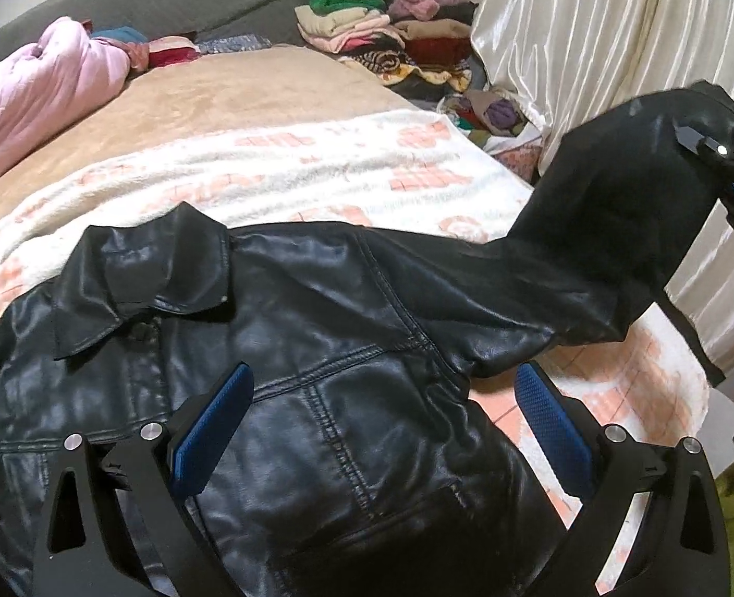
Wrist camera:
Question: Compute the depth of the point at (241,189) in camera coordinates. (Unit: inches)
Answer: approx. 14.3 inches

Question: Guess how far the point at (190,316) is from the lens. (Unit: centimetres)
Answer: approx. 23.8 centimetres

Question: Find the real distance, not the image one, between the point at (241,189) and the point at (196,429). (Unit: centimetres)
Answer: approx. 35.3 centimetres

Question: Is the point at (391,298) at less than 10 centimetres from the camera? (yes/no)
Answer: no

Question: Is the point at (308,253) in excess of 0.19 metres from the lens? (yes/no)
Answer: yes

